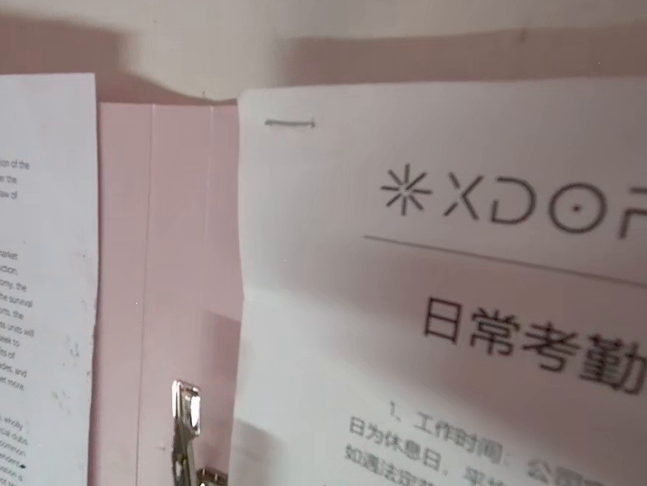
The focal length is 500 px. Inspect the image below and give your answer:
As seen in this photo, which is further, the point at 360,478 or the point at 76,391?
the point at 76,391

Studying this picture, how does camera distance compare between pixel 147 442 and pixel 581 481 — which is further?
pixel 147 442

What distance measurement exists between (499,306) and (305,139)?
2.12 inches

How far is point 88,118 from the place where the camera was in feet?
0.510

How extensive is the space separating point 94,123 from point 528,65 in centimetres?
12.2

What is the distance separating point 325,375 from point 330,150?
2.06 inches

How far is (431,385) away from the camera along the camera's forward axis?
119mm

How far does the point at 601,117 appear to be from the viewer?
0.101m

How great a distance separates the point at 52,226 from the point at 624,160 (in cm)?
15.6

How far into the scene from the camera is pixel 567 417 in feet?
0.354

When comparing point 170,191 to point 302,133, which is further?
point 170,191

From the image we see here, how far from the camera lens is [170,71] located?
0.144 m

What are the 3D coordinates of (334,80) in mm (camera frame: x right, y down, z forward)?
(1, -35, 121)

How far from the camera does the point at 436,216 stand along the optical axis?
11.5 cm

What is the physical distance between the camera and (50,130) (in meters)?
0.157

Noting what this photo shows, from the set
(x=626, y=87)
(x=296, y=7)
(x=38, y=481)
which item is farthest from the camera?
(x=38, y=481)

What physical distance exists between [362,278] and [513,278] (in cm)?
3.0

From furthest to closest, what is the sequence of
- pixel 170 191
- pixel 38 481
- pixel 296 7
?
pixel 38 481 → pixel 170 191 → pixel 296 7

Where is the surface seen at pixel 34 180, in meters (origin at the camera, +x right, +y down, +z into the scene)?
(-0.103, -0.022, 0.160)

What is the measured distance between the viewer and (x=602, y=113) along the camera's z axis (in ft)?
0.330

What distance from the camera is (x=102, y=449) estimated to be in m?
0.174

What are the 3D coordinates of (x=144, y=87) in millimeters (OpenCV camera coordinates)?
(-57, -46, 151)

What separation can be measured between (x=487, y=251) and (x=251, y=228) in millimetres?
56
